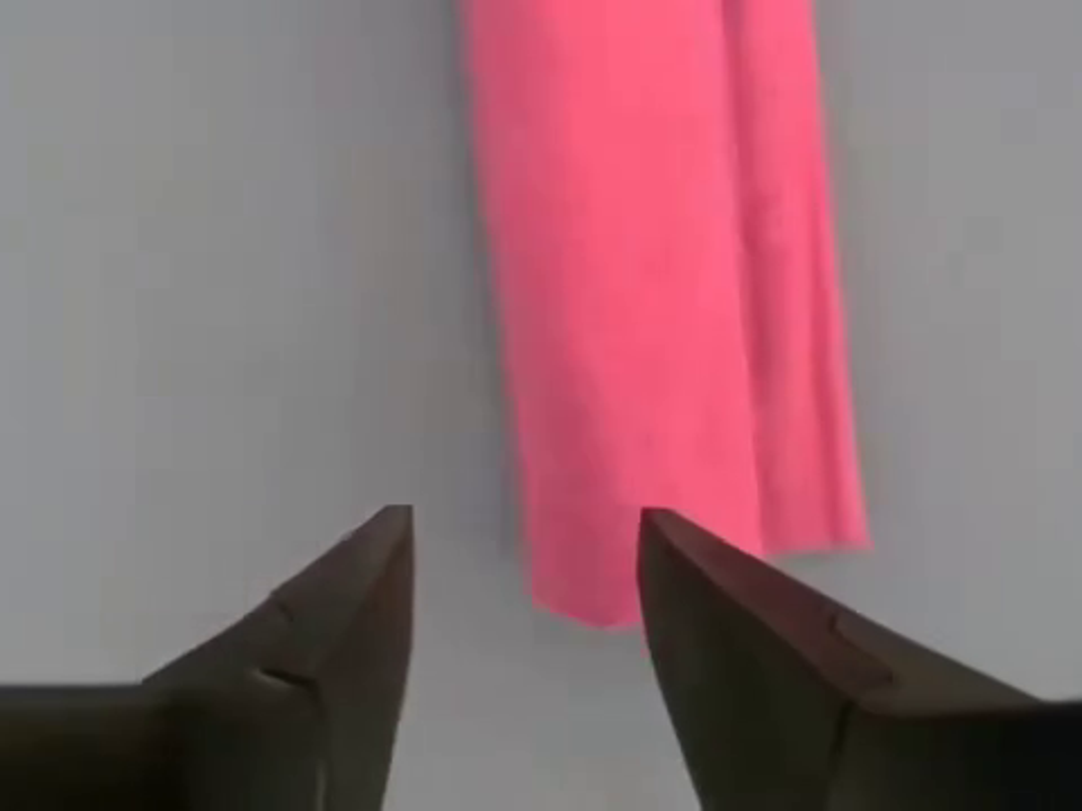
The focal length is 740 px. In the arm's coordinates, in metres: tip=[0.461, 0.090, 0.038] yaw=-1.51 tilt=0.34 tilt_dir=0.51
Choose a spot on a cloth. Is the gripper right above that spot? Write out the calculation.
Cloth: at (648, 97)
Going straight down, the gripper lands at: (541, 506)
Error right in the picture ~ 0.017 m
Error up in the picture ~ 0.071 m
Picture right, in the arm's axes = (cos(yaw), sin(yaw)) = (cos(-1.51), sin(-1.51)) = (0.061, -0.998)
Picture up, in the arm's axes = (-sin(yaw), cos(yaw)) = (0.998, 0.061)
Move = error right * picture right + error up * picture up = 0.017 * (0.061, -0.998) + 0.071 * (0.998, 0.061) = (0.072, -0.013) m
Target = tip + move = (0.461, 0.090) + (0.072, -0.013) = (0.533, 0.077) m
Length of the move = sqrt(0.072**2 + (-0.013)**2) = 0.073 m
Lined up (within 0.02 m)? 0.073 >= 0.02, so no
